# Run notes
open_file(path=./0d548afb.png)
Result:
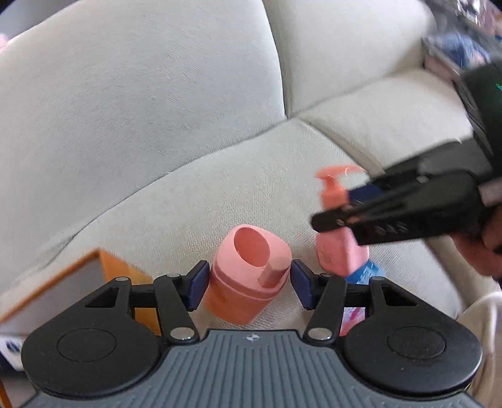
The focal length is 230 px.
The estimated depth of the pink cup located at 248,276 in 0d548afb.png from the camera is 125 mm.
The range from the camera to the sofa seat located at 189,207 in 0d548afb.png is 264 mm.
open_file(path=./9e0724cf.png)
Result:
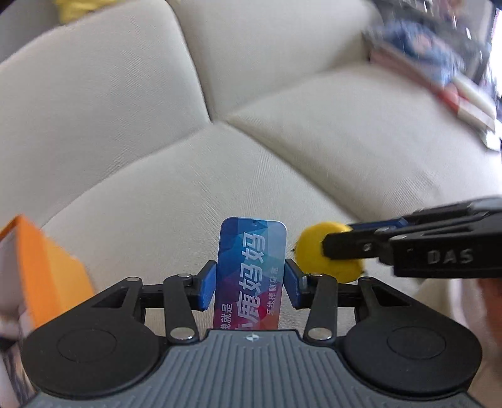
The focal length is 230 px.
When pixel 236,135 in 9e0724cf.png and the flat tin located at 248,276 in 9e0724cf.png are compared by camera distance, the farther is pixel 236,135 in 9e0724cf.png.
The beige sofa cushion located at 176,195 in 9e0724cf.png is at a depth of 300 mm.
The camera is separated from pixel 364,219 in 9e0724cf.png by 267 mm.
